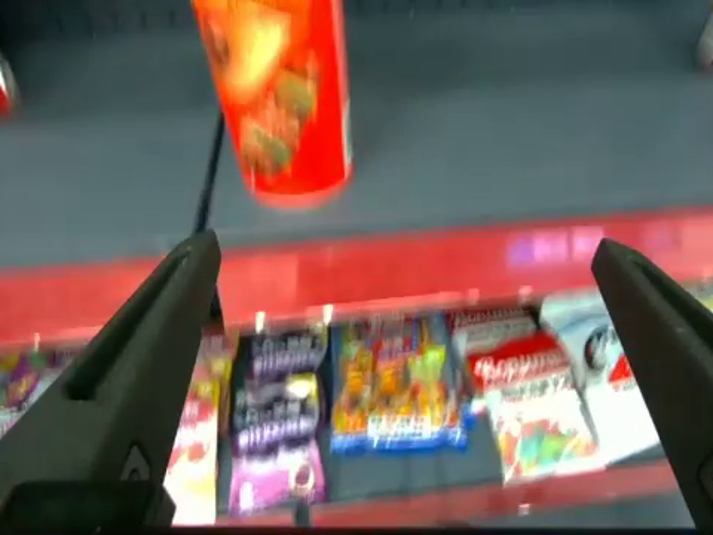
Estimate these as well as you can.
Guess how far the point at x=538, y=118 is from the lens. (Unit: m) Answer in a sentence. The depth of the point at x=538, y=118 is 0.317 m.
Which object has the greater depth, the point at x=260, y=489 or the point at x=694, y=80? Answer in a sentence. Between the point at x=260, y=489 and the point at x=694, y=80, the more distant from the lens is the point at x=260, y=489.
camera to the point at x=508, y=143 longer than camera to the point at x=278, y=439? No
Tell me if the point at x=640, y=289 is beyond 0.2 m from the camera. No
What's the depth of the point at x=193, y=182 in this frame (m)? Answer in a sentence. Seen from the camera, the point at x=193, y=182 lies at a depth of 0.284 m.
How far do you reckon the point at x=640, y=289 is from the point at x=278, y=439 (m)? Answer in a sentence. The distance from the point at x=640, y=289 to the point at x=278, y=439 is 0.532 m.
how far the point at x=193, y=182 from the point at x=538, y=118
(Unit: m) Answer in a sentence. The 3D distance between the point at x=193, y=182 and the point at x=538, y=118 comes to 0.220 m.
